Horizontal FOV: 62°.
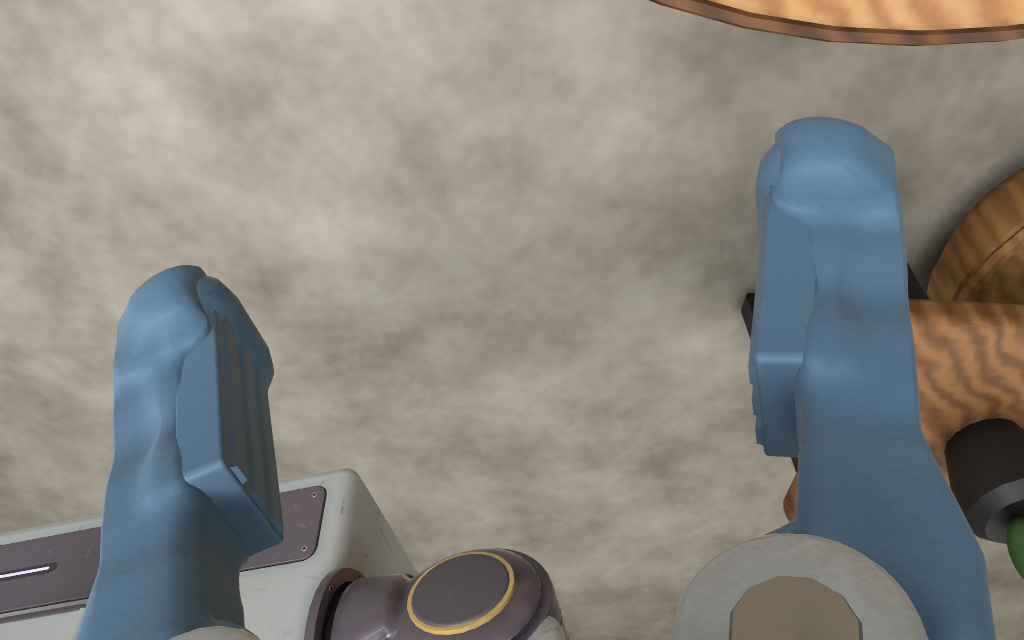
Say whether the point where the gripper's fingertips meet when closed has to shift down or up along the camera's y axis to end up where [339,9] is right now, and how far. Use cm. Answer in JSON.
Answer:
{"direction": "up", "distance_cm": 52.7}

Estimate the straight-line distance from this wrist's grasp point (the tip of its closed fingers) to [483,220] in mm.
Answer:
1659

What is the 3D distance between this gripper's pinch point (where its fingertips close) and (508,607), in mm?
338

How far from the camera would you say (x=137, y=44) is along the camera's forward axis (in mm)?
1508

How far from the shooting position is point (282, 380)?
6.766ft

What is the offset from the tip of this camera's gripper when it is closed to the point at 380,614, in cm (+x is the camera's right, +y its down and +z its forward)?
(-6.5, 16.1, 31.6)

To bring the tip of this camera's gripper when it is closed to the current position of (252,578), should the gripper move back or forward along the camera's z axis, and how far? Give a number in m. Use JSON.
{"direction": "forward", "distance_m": 0.370}

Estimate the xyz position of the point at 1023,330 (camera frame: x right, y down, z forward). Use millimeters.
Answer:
(729, 15, 1217)

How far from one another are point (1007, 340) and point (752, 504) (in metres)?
1.299

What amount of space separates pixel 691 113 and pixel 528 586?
133.6 cm

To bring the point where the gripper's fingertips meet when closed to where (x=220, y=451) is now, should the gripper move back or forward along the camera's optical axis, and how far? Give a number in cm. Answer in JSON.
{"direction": "back", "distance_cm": 2.8}

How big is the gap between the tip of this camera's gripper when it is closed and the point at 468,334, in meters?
1.857

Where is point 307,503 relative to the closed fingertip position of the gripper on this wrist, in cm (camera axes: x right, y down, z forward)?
(-12.2, 12.1, 39.9)

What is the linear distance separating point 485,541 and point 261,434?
2.489m

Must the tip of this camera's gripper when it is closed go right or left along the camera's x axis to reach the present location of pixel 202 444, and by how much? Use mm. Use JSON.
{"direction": "left", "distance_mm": 32}

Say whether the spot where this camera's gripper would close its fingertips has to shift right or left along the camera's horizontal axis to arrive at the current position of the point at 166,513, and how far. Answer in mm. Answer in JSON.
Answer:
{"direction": "left", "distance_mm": 34}

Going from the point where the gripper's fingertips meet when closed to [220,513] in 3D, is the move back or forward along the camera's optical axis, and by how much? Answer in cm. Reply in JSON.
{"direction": "back", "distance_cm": 2.6}

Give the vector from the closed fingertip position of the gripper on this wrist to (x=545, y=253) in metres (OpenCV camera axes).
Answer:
(0.074, -0.133, 1.706)

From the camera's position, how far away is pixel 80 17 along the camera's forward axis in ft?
4.836

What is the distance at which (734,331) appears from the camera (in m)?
1.988
